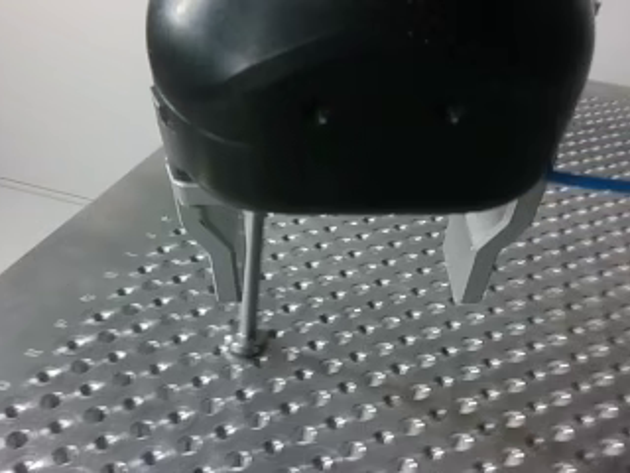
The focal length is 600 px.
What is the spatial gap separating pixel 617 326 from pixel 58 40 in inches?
54.32

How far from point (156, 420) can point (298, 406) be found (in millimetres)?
58

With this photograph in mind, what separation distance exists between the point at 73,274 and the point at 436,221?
0.22m

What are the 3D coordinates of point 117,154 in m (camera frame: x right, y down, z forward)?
(-0.496, -0.205, 1.497)

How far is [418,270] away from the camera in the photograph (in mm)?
340

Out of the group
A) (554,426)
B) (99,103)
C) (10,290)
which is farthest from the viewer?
(99,103)

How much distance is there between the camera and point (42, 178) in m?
1.61

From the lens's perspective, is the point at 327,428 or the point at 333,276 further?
the point at 333,276

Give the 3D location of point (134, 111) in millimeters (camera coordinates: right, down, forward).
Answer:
(-427, -296, 1417)

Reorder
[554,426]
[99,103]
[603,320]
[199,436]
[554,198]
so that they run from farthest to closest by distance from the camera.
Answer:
[99,103] → [554,198] → [603,320] → [554,426] → [199,436]

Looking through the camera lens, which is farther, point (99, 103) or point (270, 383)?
point (99, 103)

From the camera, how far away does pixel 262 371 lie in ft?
0.86

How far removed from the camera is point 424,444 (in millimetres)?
240

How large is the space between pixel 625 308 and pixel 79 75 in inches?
53.36

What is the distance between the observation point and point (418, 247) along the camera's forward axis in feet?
1.18

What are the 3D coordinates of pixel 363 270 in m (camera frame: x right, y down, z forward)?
(0.027, 0.019, 0.334)

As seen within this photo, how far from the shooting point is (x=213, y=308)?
0.29 m

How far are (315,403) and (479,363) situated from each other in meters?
0.08

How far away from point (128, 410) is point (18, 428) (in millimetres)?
41

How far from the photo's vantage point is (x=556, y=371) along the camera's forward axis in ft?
0.94

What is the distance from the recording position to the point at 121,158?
150.3 centimetres

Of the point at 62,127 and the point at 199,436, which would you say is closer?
the point at 199,436

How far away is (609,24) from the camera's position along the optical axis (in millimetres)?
1003
